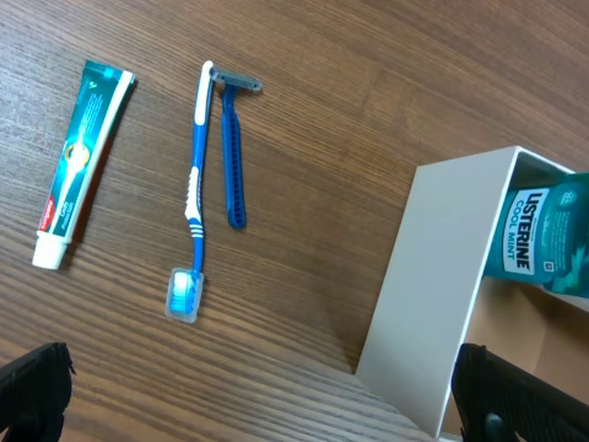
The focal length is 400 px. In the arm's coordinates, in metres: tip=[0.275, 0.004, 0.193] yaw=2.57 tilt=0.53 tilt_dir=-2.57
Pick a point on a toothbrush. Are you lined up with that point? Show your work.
Toothbrush: pixel (185, 283)
Going straight down, the gripper lands at: (197, 274)
Offset right in the image: about -0.008 m
Offset up in the image: about -0.005 m
Image right, in the arm's axes = (cos(yaw), sin(yaw)) = (cos(2.57), sin(2.57)) = (-0.841, 0.541)
Image up, in the arm's axes = (-sin(yaw), cos(yaw)) = (-0.541, -0.841)
Move = offset right * image right + offset up * image up = -0.008 * (-0.841, 0.541) + (-0.005) * (-0.541, -0.841) = (0.009, 0.000) m
Target = tip + move = (0.275, 0.004) + (0.009, 0.000) = (0.284, 0.004) m
Distance to move = sqrt(0.009^2 + 0.000^2) = 0.009 m
Lined up (within 0.02 m)? 0.009 < 0.02, so yes
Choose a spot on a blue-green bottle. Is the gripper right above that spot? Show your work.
Blue-green bottle: pixel (571, 243)
Going straight down, the gripper lands at: (197, 274)
Offset right in the image: about 0.200 m
Offset up in the image: about 0.027 m
Image right, in the arm's axes = (cos(yaw), sin(yaw)) = (cos(2.57), sin(2.57)) = (-0.841, 0.541)
Image up, in the arm's axes = (-sin(yaw), cos(yaw)) = (-0.541, -0.841)
Move = offset right * image right + offset up * image up = 0.200 * (-0.841, 0.541) + 0.027 * (-0.541, -0.841) = (-0.183, 0.085) m
Target = tip + move = (0.275, 0.004) + (-0.183, 0.085) = (0.092, 0.089) m
Distance to move = sqrt((-0.183)^2 + 0.085^2) = 0.202 m
Lined up (within 0.02 m)? 0.202 >= 0.02, so no
